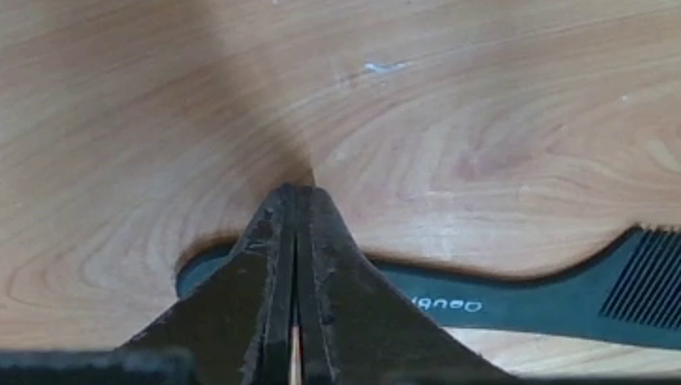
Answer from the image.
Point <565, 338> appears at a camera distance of 19.5 cm.
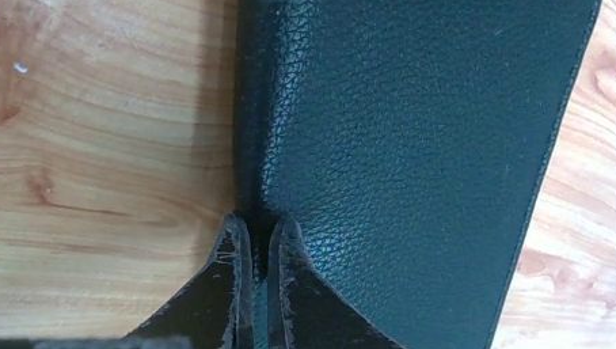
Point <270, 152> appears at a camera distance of 13.5 cm.
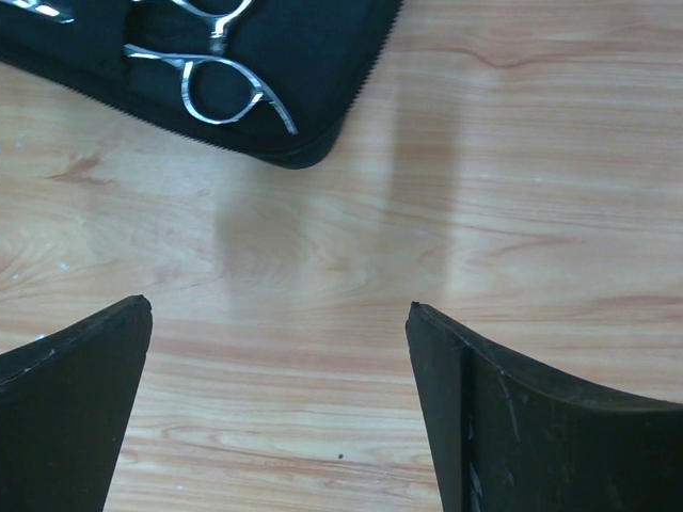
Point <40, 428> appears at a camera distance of 8.1 cm.
